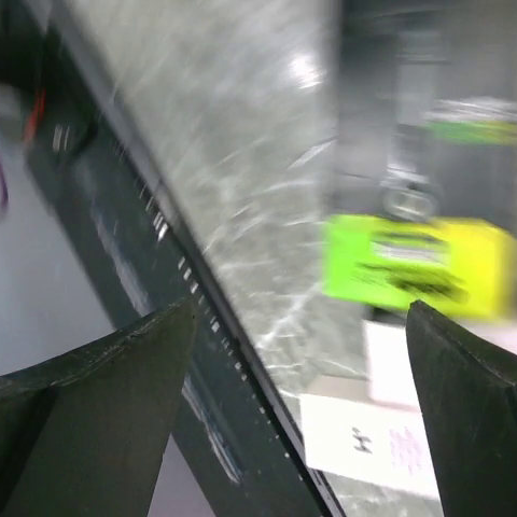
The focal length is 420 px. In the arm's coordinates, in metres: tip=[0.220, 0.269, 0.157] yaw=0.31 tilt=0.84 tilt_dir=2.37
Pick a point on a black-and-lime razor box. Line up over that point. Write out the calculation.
Black-and-lime razor box: pixel (420, 225)
Going straight down, the gripper lands at: (383, 266)
Error right in the picture ≈ 0.019 m
Error up in the picture ≈ 0.022 m
Picture right, in the arm's axes = (cos(yaw), sin(yaw)) = (cos(0.31), sin(0.31)) = (0.952, 0.305)
Picture up, in the arm's axes = (-sin(yaw), cos(yaw)) = (-0.305, 0.952)
Move = error right × picture right + error up × picture up = 0.019 × (0.952, 0.305) + 0.022 × (-0.305, 0.952) = (0.011, 0.027) m
New position = tip + move = (0.220, 0.269) + (0.011, 0.027) = (0.231, 0.296) m
Distance to move = √(0.011² + 0.027²) = 0.029 m
Lined up already (within 0.02 m)? 0.029 ≥ 0.02, so no
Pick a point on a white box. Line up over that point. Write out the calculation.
White box: pixel (365, 441)
Going straight down, the gripper lands at: (383, 266)
Error right in the picture ≈ -0.015 m
Error up in the picture ≈ -0.120 m
Picture right, in the arm's axes = (cos(yaw), sin(yaw)) = (cos(0.31), sin(0.31)) = (0.952, 0.305)
Picture up, in the arm's axes = (-sin(yaw), cos(yaw)) = (-0.305, 0.952)
Move = error right × picture right + error up × picture up = -0.015 × (0.952, 0.305) + (-0.120) × (-0.305, 0.952) = (0.022, -0.119) m
New position = tip + move = (0.220, 0.269) + (0.022, -0.119) = (0.242, 0.150) m
Distance to move = √(0.022² + (-0.119)²) = 0.121 m
Lined up already (within 0.02 m)? 0.121 ≥ 0.02, so no
